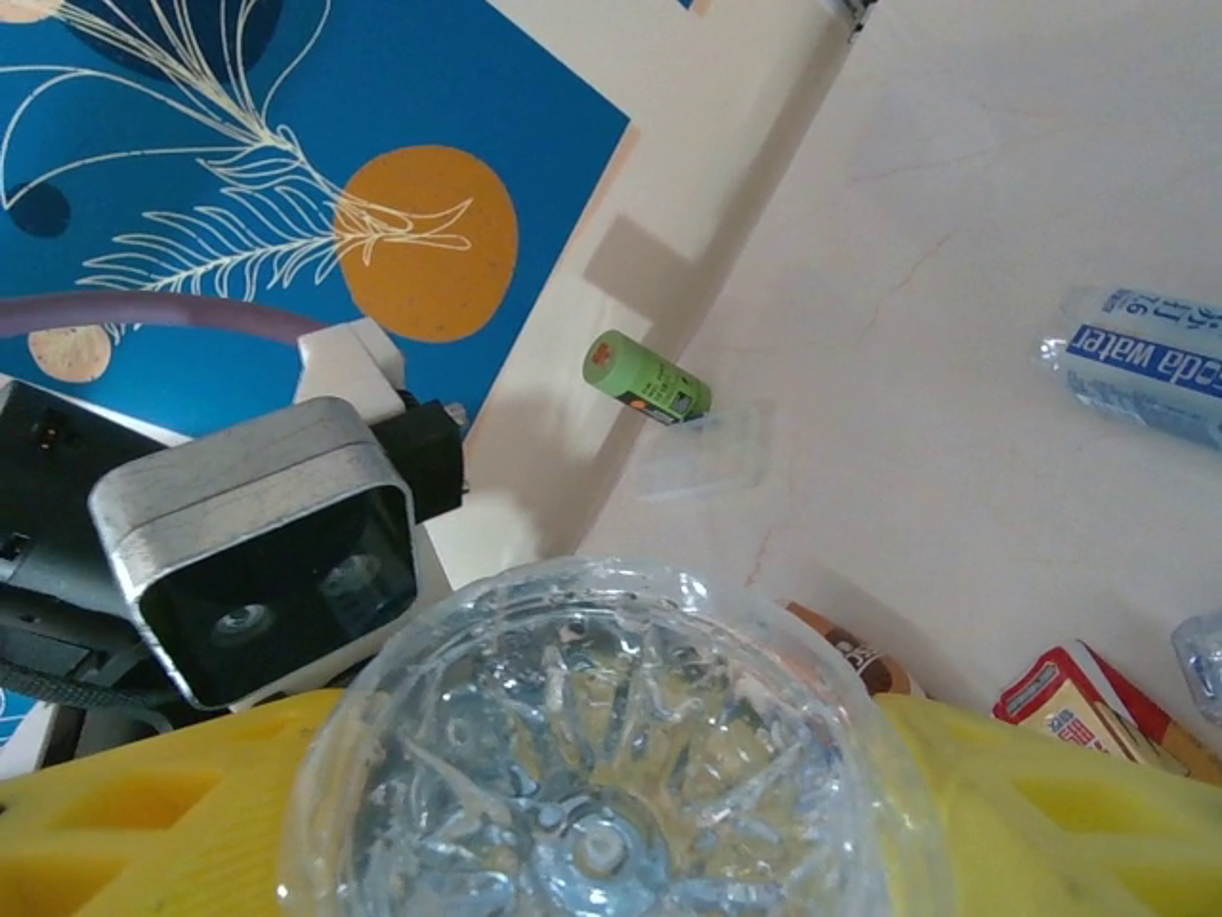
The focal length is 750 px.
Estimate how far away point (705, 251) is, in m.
0.762
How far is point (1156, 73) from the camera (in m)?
0.456
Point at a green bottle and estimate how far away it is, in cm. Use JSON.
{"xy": [621, 367], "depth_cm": 60.0}
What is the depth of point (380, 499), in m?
0.116
